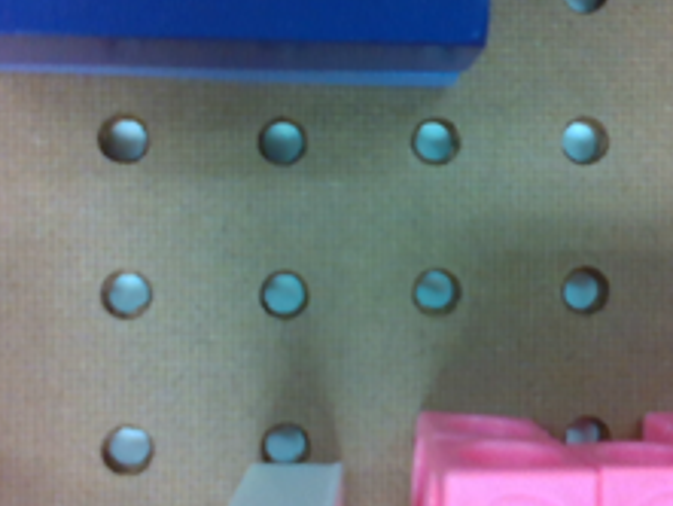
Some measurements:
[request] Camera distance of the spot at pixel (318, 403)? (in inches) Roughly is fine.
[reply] Roughly 6 inches from the viewpoint.
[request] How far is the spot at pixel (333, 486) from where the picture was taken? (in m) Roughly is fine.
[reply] Looks like 0.14 metres.
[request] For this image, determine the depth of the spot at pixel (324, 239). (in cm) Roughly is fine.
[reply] The spot at pixel (324, 239) sits about 15 centimetres away.
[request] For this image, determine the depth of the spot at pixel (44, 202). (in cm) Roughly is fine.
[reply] Looks like 15 centimetres.
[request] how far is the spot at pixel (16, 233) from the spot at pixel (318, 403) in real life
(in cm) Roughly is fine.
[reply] It comes to 6 centimetres.
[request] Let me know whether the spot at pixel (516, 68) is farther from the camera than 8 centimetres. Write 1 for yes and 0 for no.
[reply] 1
